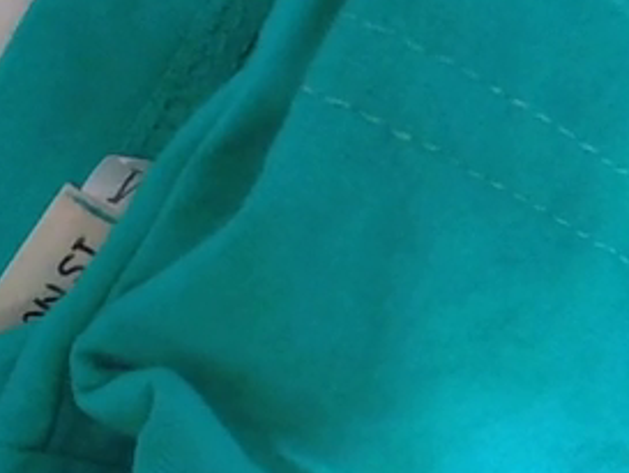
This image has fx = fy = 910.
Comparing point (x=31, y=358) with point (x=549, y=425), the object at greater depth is point (x=549, y=425).
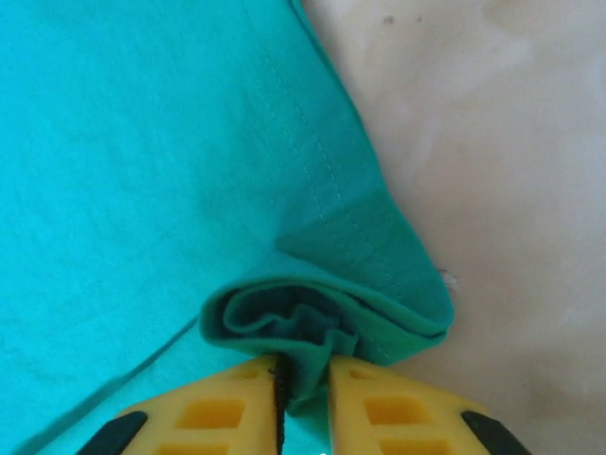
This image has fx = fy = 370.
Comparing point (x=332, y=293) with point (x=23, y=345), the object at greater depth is point (x=23, y=345).
